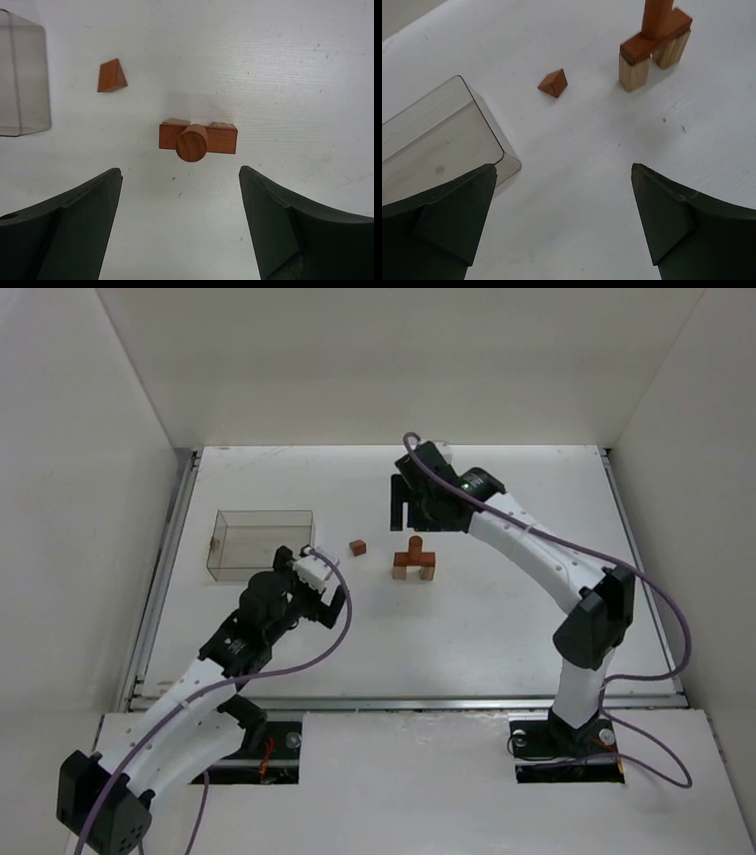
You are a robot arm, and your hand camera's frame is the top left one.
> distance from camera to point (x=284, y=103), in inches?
~12.5 in
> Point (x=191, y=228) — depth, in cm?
~37.0 cm
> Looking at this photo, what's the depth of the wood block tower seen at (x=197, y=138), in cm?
~20.6 cm
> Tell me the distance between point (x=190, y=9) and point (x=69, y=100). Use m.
~0.223 m
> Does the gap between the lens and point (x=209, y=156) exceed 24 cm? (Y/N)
Y
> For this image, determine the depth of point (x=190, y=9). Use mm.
~309 mm
